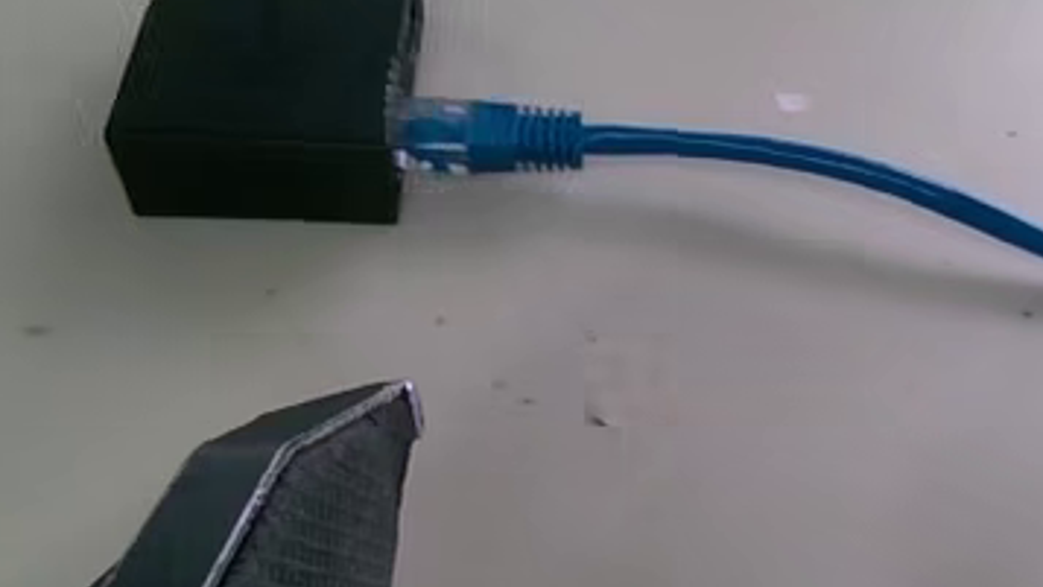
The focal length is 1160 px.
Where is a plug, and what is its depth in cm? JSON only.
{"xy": [477, 135], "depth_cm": 19.2}
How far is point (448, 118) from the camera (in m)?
0.192
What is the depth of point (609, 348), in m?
0.182
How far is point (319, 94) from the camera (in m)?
0.186
